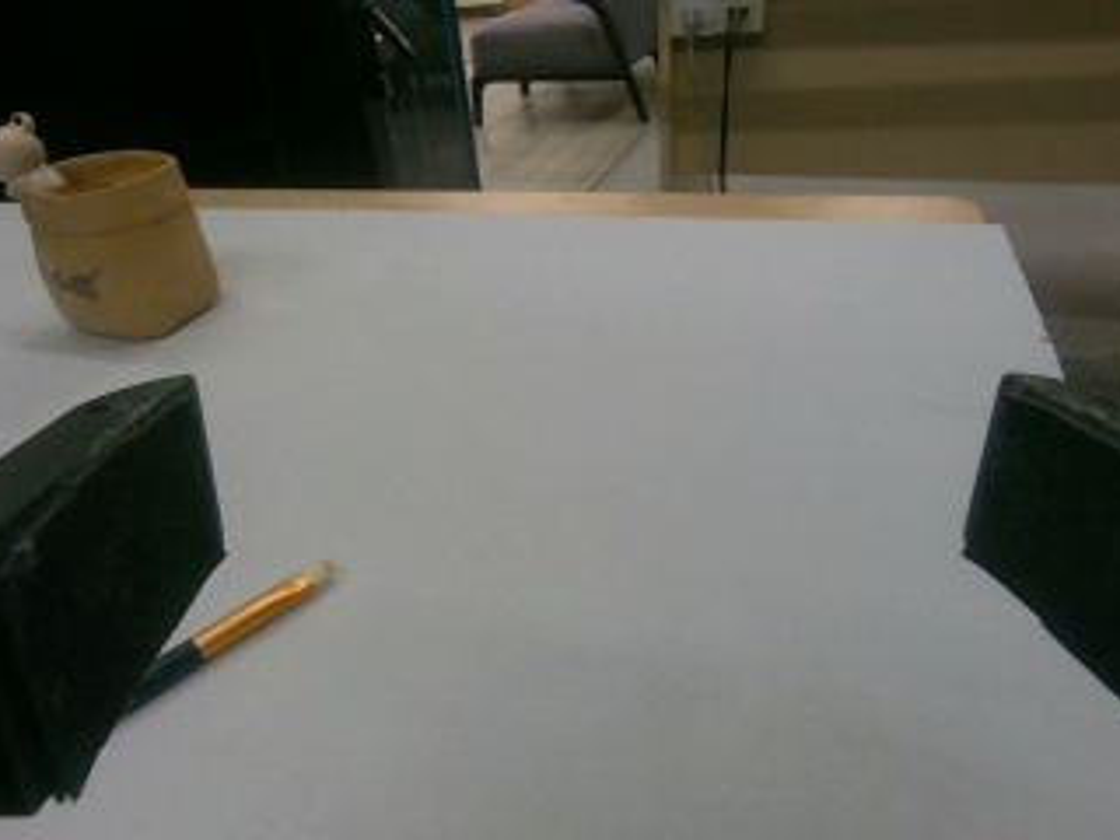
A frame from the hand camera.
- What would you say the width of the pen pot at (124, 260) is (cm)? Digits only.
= 7.8
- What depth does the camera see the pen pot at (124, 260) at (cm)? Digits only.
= 36.1
